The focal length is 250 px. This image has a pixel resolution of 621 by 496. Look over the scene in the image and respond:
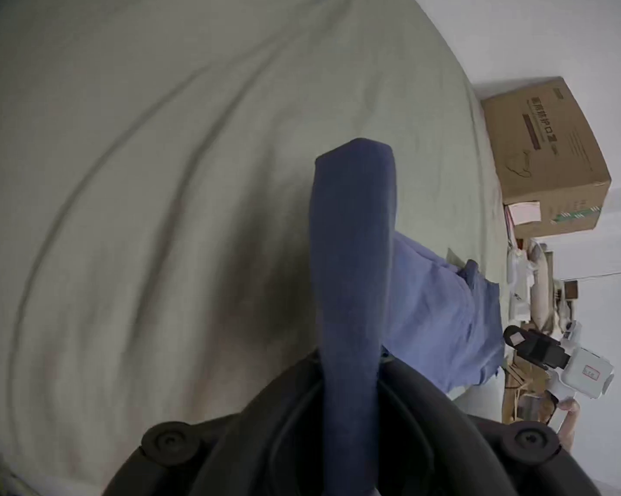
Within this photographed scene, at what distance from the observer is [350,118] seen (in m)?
0.190

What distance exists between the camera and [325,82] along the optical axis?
0.570ft

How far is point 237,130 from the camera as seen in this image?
12.6cm

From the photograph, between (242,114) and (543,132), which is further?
(543,132)

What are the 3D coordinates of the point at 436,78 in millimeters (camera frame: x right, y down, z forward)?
(252, -362, 390)

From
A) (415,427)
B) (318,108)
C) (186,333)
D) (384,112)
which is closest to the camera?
(415,427)

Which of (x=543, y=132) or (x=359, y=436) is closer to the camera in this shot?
(x=359, y=436)

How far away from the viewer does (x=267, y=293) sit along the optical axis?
0.424ft

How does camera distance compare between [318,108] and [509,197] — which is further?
[509,197]

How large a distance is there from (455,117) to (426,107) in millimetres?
186

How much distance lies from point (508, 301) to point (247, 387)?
88.8cm

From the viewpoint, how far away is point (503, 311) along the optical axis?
1.848 feet

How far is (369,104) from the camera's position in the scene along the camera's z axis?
21.1 cm

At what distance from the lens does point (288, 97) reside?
0.150 metres

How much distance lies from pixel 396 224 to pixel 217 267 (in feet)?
0.531

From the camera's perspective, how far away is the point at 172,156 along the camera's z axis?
0.338ft

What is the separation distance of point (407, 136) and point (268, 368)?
270 millimetres

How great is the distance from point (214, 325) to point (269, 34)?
200mm

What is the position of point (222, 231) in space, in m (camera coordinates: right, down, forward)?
(-0.044, -0.008, 0.118)

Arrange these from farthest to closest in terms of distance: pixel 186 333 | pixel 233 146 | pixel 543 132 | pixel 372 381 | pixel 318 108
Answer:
pixel 543 132, pixel 318 108, pixel 233 146, pixel 186 333, pixel 372 381

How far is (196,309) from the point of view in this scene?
0.347 ft

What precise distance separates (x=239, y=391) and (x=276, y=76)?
194mm

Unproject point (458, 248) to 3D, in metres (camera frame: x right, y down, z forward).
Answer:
(0.217, 0.001, 0.318)
